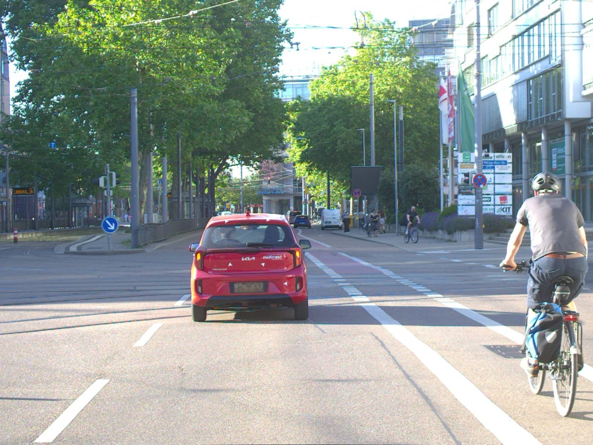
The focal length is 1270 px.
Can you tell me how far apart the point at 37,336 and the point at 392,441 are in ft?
26.1

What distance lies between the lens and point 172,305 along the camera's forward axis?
1982 centimetres

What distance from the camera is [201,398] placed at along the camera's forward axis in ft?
32.3

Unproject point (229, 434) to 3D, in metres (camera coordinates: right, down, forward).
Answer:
(-0.44, 1.38, 8.32)

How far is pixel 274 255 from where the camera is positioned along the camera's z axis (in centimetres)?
1659

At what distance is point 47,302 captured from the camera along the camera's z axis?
2068cm

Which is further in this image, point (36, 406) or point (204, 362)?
point (204, 362)

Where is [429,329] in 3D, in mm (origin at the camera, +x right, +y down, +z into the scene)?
(1610, 1280, 15369)

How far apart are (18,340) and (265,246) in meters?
3.61

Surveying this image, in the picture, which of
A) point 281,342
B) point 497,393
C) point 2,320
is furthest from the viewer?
point 2,320

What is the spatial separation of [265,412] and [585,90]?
59.6 metres

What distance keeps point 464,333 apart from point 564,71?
6151 centimetres

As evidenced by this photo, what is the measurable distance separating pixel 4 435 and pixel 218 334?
22.3 feet

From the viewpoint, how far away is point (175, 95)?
57.3 metres

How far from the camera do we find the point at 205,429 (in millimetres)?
8438

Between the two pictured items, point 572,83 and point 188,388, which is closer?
point 188,388

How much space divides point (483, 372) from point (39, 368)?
4.09m

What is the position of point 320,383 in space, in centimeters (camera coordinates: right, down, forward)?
(20, 133, 1060)

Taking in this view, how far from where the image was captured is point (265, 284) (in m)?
16.6

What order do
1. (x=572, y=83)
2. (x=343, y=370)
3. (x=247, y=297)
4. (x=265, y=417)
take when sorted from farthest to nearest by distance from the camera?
(x=572, y=83) > (x=247, y=297) > (x=343, y=370) > (x=265, y=417)

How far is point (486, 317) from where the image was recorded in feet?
56.3

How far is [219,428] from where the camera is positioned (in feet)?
27.9

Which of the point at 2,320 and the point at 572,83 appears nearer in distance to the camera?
the point at 2,320
